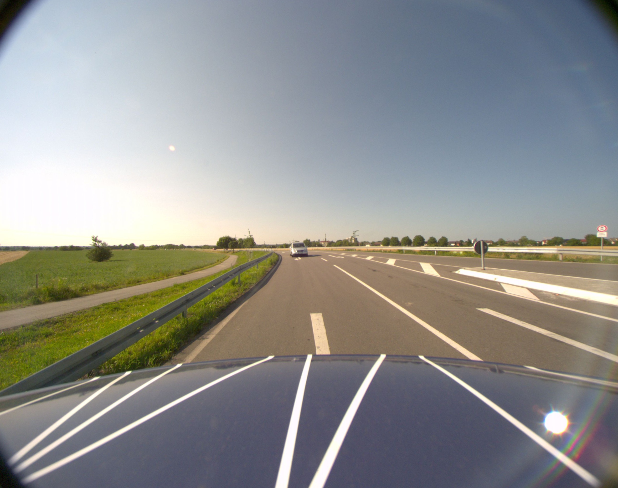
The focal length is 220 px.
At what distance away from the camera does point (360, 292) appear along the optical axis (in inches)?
280

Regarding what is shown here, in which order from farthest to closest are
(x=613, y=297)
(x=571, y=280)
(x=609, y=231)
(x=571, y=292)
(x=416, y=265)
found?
(x=609, y=231)
(x=416, y=265)
(x=571, y=280)
(x=571, y=292)
(x=613, y=297)

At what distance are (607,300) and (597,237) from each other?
77.4ft

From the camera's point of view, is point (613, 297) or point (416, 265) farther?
point (416, 265)

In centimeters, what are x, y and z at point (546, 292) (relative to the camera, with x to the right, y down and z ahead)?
(658, 127, 605)

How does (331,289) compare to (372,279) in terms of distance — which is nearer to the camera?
(331,289)

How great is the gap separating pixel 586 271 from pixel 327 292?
454 inches

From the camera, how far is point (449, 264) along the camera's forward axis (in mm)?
13189

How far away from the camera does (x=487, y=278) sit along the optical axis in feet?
26.4

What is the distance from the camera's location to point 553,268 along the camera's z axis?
409 inches

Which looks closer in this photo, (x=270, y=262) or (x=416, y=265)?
(x=416, y=265)

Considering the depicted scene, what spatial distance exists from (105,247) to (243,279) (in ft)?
220

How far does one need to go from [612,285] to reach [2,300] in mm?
23713

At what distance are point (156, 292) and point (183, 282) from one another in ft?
17.4

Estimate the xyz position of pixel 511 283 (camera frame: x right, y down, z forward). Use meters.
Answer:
(6.61, 1.21, 7.12)

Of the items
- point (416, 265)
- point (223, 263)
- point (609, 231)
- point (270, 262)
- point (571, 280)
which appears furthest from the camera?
point (223, 263)

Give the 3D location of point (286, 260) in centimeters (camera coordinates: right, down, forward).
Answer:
(-230, 131, 2083)

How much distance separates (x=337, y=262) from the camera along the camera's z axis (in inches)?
654

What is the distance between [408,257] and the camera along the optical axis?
64.2 ft

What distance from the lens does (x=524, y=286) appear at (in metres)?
6.66

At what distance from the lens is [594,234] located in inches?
754

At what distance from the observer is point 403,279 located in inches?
356

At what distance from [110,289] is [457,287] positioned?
62.3 ft
